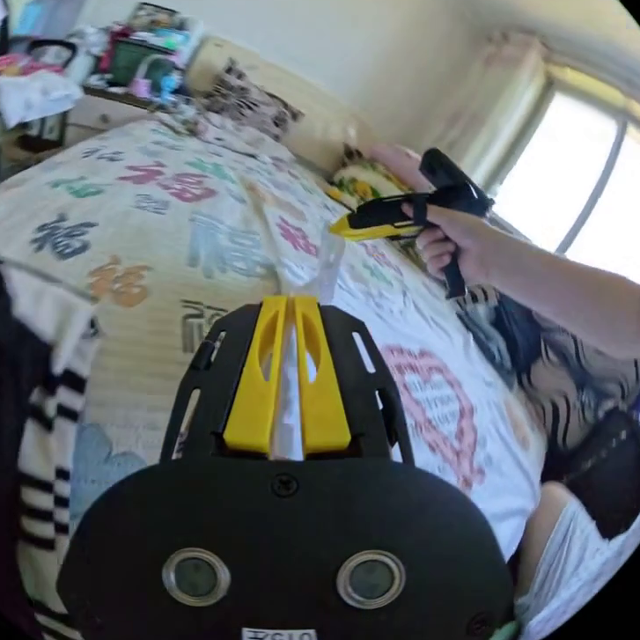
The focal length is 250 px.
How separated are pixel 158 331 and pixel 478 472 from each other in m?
0.501

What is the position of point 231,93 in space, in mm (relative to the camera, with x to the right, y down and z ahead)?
(-515, -1396, 1053)

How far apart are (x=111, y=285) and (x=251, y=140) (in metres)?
1.341

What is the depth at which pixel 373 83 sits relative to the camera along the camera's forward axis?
57.83 inches

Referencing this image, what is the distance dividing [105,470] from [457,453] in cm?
43.3

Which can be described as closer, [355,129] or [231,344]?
[231,344]

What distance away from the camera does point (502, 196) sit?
157.5 centimetres

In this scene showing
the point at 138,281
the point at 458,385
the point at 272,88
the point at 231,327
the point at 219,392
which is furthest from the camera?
the point at 272,88

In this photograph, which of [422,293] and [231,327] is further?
[422,293]

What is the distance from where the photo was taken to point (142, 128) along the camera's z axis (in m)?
0.567

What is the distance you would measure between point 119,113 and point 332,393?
165.0 centimetres

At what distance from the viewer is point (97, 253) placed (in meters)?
0.199

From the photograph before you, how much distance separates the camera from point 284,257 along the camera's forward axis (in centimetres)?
43.8

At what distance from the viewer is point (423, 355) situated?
1.605ft

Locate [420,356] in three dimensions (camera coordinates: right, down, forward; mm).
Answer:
(202, 76, 477)

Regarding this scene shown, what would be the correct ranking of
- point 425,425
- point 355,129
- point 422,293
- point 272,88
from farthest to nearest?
point 355,129 → point 272,88 → point 422,293 → point 425,425

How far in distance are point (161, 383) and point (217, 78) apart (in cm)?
185.1

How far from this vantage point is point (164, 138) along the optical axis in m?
0.604

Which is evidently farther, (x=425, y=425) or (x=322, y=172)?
(x=322, y=172)

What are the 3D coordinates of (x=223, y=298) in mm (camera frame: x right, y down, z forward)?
(-115, -24, 279)

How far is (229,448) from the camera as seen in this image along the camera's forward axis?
0.062 meters

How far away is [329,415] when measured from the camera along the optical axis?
72 millimetres

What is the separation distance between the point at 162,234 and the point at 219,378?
311mm
